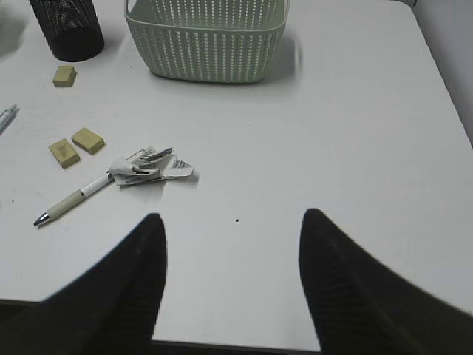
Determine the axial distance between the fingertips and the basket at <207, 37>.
Approx. 14.4 in.
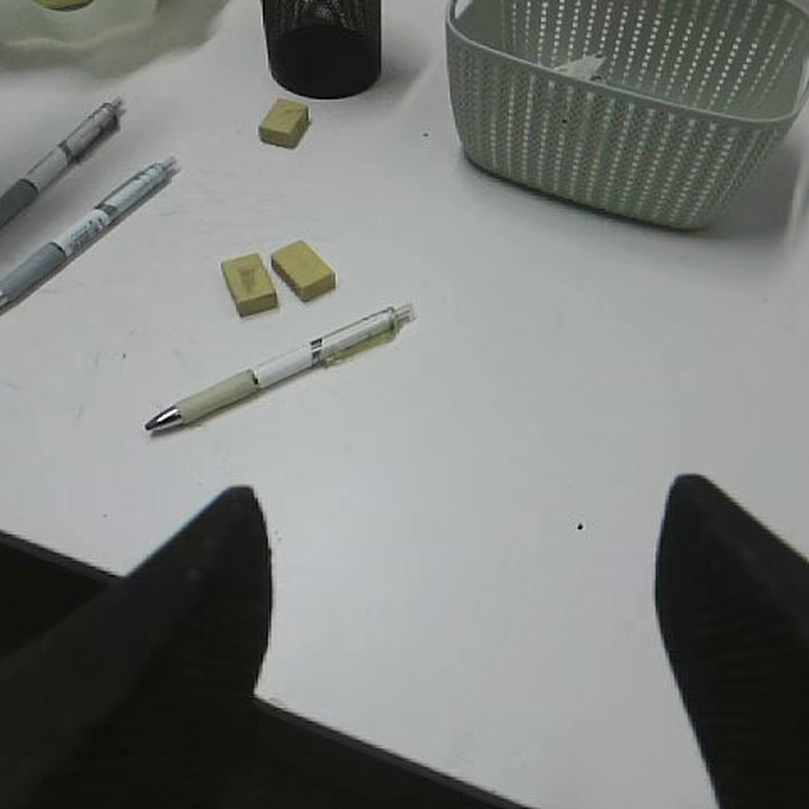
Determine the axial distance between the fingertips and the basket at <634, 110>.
Approx. 14.0 in.
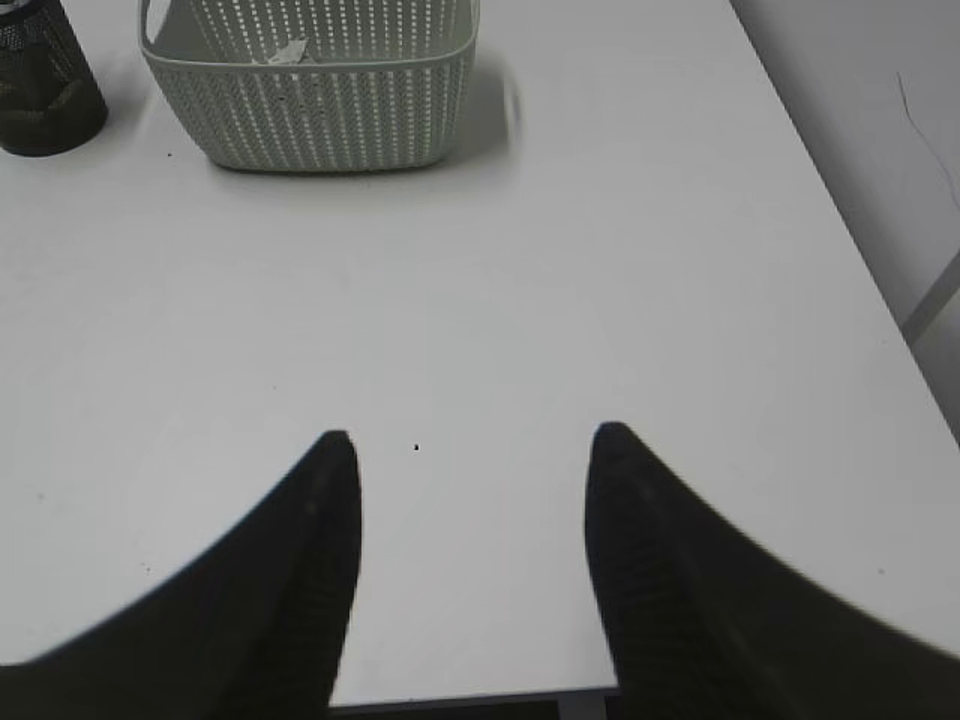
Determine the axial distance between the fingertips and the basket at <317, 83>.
Approx. 13.9 in.
